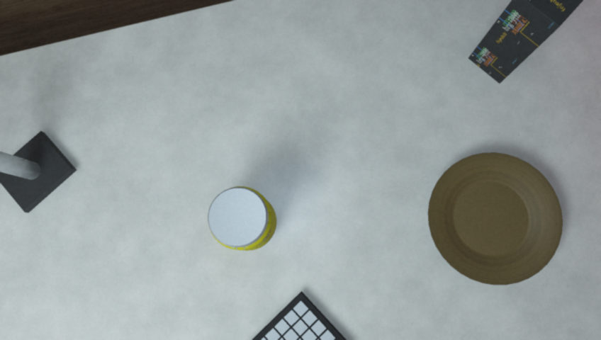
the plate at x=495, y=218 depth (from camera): 76 centimeters
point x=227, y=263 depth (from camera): 76 centimeters
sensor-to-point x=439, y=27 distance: 82 centimeters
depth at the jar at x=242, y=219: 66 centimeters
